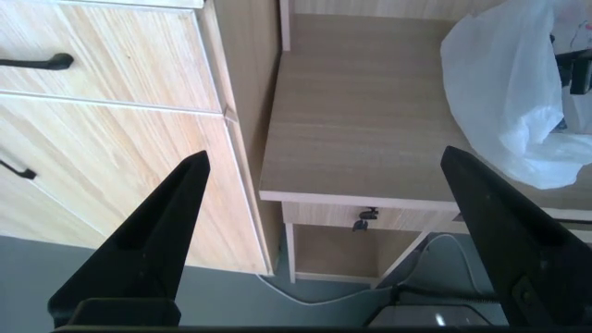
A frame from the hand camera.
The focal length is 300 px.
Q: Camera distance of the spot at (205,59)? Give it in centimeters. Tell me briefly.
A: 31.1cm, roughly.
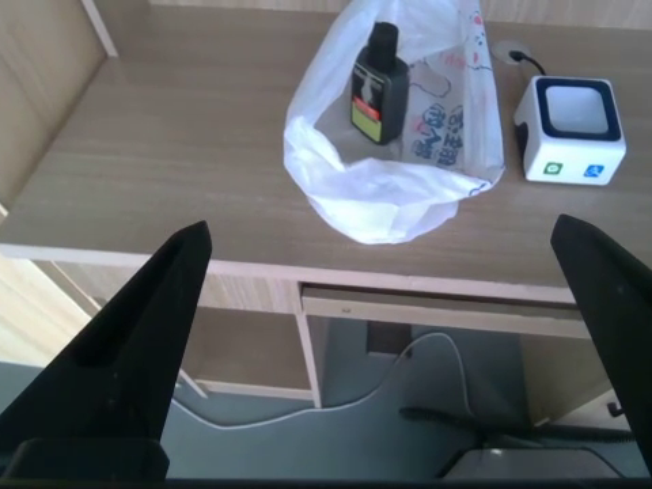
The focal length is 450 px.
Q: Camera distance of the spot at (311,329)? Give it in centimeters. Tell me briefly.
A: 69.9cm, roughly.
